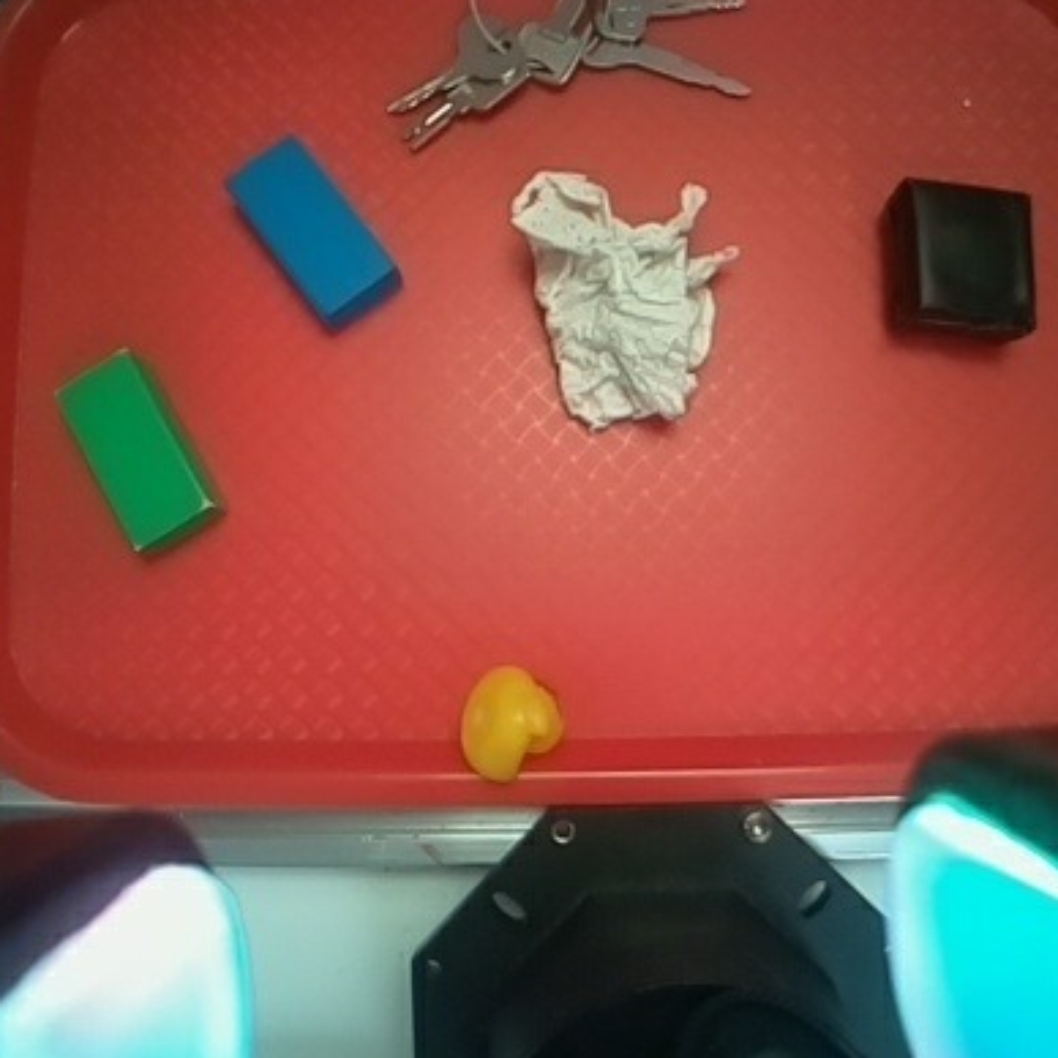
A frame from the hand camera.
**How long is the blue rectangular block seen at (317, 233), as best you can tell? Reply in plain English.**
Estimated 2.4 inches.

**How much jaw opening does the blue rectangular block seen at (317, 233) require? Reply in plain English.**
Just about 1.2 inches.

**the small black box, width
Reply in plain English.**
1.7 inches wide.

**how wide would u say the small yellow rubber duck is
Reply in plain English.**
Close to 1.3 inches.

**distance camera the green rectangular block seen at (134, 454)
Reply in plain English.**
Around 11.0 inches.

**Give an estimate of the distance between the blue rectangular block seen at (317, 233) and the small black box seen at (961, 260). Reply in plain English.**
I get 7.9 inches.

